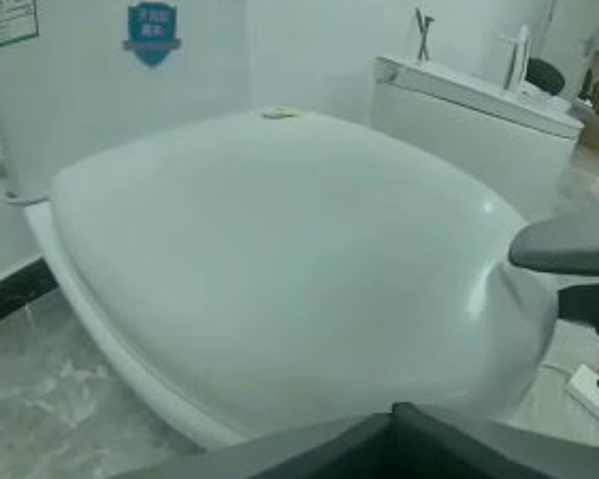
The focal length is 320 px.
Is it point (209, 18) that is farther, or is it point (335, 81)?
point (335, 81)

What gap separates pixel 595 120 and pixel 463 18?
2597mm

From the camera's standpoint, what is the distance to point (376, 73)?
0.934 m

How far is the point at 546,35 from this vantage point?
3.336 m

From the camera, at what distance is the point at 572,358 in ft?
1.771

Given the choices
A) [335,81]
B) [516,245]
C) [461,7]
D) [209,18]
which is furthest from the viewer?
[461,7]

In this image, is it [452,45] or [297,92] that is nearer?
[297,92]

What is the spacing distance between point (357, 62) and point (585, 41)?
15.382 feet

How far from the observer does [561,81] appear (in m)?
1.716

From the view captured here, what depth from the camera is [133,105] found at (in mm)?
355

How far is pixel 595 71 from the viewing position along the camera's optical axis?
123.18 inches

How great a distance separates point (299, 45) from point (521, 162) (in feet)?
2.526

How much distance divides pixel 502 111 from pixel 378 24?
751 mm

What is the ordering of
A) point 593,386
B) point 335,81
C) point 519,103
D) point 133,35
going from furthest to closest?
1. point 335,81
2. point 519,103
3. point 593,386
4. point 133,35

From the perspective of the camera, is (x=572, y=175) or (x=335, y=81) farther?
(x=572, y=175)

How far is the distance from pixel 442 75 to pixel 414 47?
77.7 centimetres

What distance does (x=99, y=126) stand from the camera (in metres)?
0.338

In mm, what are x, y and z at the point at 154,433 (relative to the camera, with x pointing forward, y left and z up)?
(476, 249, -304)

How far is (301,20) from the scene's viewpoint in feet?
3.039

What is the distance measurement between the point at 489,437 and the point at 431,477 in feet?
0.068

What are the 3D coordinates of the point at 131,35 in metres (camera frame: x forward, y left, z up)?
(0.319, 0.192, 0.218)

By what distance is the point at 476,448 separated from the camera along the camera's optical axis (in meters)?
0.063

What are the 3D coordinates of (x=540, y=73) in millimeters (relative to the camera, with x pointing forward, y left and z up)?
(1747, -1639, 1251)
